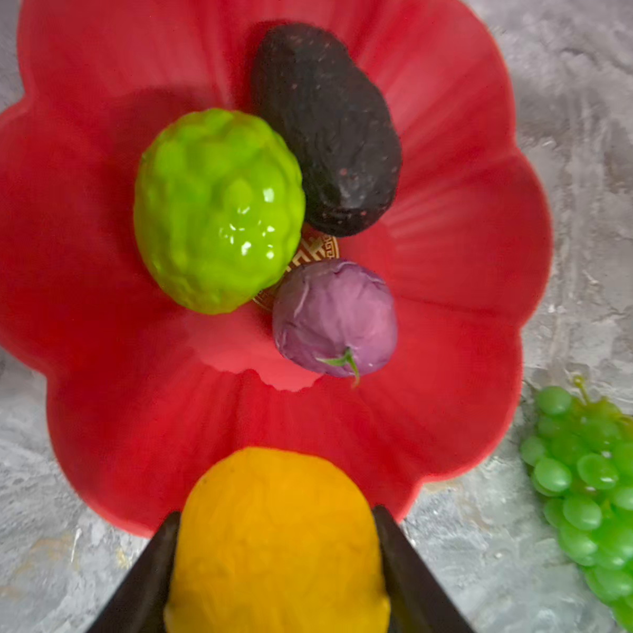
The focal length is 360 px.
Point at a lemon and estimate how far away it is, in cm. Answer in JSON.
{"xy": [275, 542], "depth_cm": 7.0}
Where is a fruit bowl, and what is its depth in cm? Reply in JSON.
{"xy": [25, 219], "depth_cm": 12.7}
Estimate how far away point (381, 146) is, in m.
0.148
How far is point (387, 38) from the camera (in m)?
0.172
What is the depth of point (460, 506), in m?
0.236
